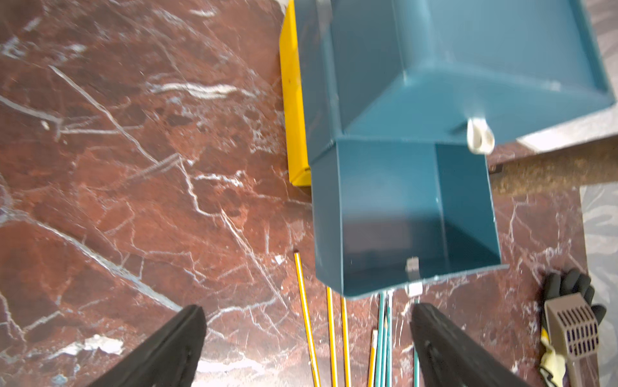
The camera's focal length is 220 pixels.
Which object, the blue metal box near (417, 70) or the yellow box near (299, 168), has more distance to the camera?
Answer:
The yellow box.
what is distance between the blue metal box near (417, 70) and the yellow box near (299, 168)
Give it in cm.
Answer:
~16.4 cm.
